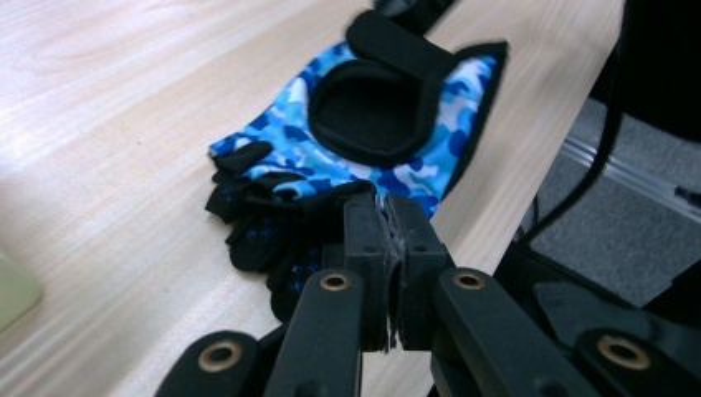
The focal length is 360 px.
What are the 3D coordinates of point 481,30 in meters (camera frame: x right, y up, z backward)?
(0.096, 0.123, -0.261)

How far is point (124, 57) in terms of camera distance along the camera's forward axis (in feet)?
0.672

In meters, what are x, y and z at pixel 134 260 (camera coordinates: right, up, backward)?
(-0.084, -0.024, -0.140)

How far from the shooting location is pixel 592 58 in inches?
10.06

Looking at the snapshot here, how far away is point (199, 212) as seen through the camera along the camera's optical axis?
0.154 meters

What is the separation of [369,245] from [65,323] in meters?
0.118

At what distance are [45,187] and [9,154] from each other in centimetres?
2.8

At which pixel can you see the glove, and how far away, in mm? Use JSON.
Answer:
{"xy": [364, 139], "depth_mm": 141}

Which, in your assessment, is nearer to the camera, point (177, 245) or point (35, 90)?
point (177, 245)

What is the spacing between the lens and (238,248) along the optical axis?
14.3 centimetres

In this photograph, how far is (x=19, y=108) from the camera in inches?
6.91

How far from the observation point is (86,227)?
145 mm

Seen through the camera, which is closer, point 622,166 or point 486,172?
point 486,172

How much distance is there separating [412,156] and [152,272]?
10.9 centimetres

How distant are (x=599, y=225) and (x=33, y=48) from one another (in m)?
1.112

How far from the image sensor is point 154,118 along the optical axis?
18.2 cm

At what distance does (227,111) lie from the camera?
0.622ft

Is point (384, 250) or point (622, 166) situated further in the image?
point (622, 166)
